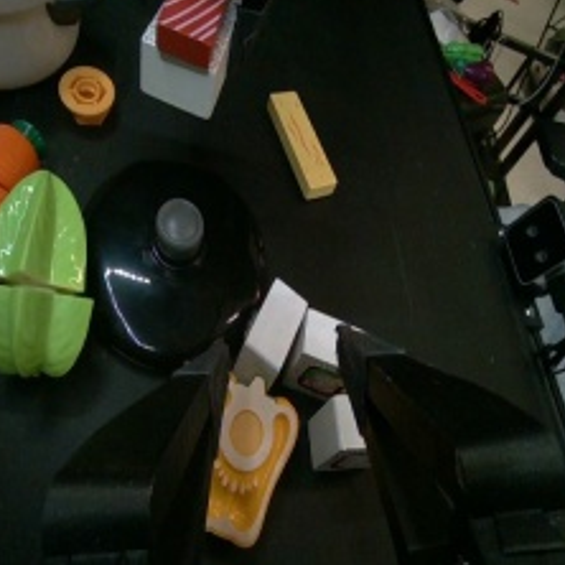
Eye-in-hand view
Pixel [278, 62]: more than 20cm from the lens or not? (Y/N) Y
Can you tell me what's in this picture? A robot gripper hovers over a black table scattered with toy food, small blocks, a yellow egg-slicer-like item and a shiny black lid with a grey knob.
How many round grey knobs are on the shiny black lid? Just one
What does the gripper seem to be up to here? Reaching for items on the table
In this picture, how far from the camera is the yellow block at [304, 143]? (in centimetres) Just the number. 32.2
